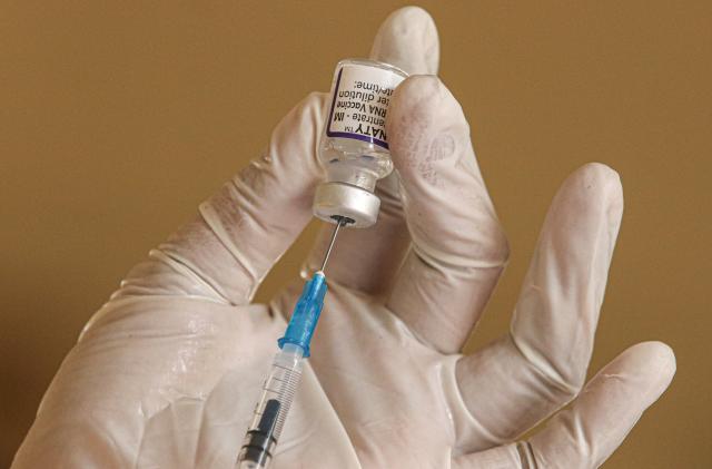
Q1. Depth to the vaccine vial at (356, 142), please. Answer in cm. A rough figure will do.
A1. 31 centimeters.

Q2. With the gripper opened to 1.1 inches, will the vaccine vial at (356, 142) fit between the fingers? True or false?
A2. True.

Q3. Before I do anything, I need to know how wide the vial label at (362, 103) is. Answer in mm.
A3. 16 millimeters.

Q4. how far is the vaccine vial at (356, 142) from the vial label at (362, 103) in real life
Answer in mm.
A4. 9 millimeters.

